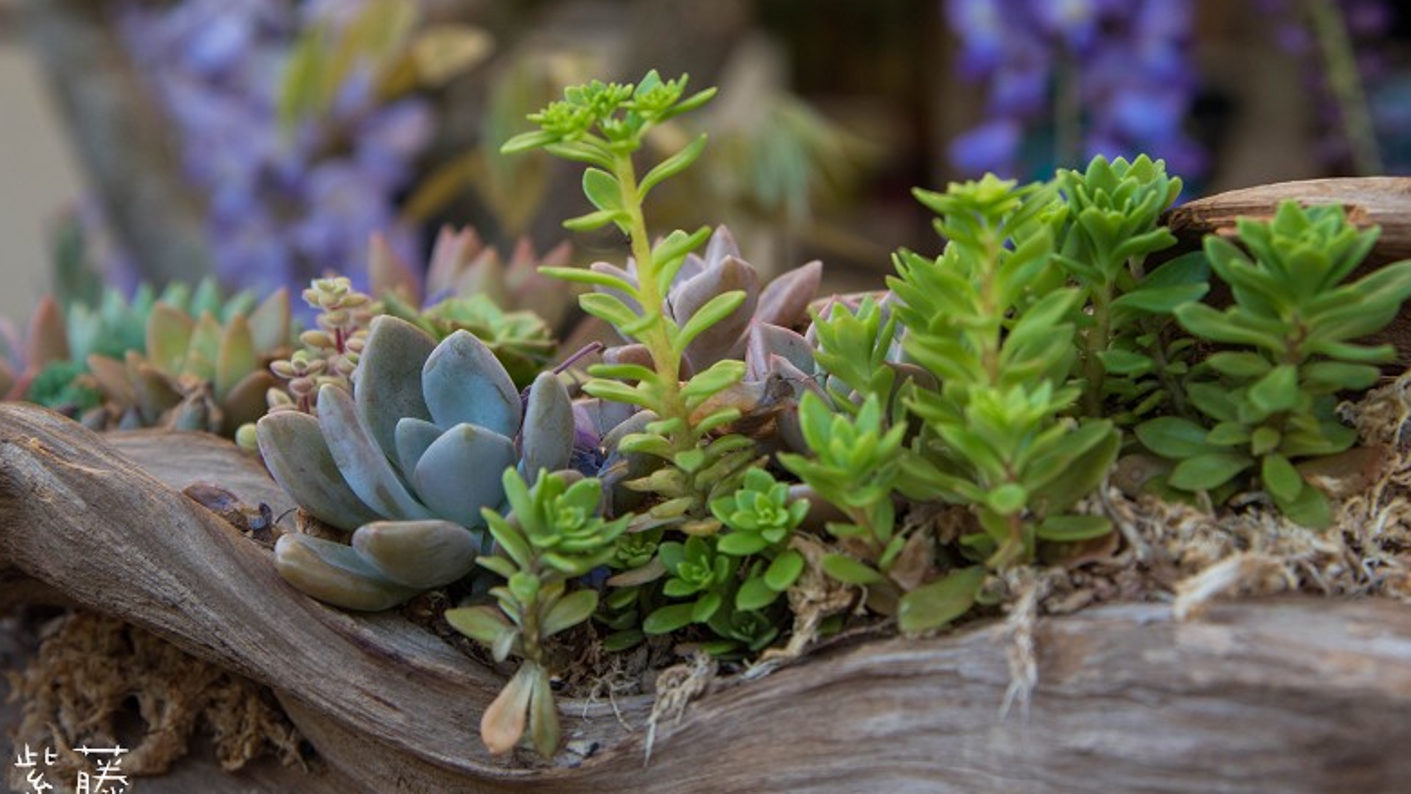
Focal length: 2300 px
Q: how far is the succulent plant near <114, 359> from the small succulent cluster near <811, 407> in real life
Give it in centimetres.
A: 19.5 cm
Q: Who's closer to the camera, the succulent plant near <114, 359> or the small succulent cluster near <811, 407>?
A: the small succulent cluster
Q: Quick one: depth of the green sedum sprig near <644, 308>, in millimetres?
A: 394 mm
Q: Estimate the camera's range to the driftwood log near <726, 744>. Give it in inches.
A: 15.3 in
